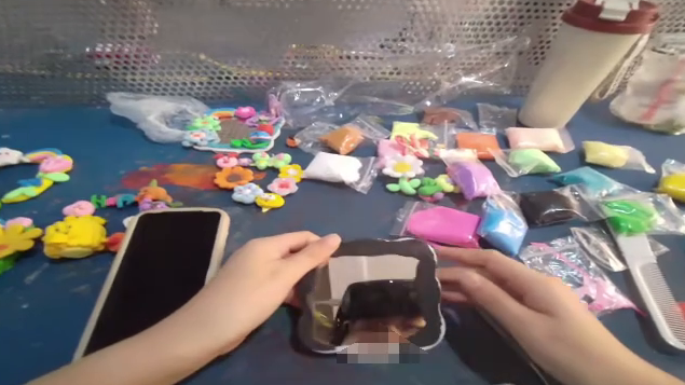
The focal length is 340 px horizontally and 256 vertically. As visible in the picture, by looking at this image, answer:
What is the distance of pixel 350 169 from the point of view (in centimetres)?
37.8

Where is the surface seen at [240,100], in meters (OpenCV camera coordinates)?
(-0.156, -0.189, 0.544)

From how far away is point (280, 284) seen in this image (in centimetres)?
22.8

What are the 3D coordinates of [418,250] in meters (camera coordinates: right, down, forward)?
(0.059, 0.058, 0.258)

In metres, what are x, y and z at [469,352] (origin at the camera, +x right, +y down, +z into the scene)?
(0.095, 0.157, 0.246)

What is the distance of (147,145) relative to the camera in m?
0.451

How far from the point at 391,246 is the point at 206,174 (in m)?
0.252

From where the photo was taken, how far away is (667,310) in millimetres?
246

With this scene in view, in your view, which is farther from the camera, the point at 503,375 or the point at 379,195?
the point at 379,195

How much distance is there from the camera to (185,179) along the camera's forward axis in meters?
0.396

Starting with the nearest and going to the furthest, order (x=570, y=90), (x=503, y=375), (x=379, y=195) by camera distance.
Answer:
(x=503, y=375) → (x=379, y=195) → (x=570, y=90)

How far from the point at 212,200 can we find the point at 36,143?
27.2 centimetres

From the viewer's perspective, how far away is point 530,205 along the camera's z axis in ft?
1.096

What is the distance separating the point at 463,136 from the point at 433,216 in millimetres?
189

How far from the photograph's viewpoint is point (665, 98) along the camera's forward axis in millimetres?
434

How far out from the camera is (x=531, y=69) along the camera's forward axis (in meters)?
0.480

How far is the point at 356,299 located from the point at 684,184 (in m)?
0.443

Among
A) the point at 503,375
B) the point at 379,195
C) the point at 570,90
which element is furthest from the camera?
the point at 570,90

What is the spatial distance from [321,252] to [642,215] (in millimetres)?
311

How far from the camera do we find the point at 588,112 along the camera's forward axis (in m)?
0.503

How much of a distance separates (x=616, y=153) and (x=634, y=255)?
18.6 cm

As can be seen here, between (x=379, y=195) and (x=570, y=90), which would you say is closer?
(x=379, y=195)
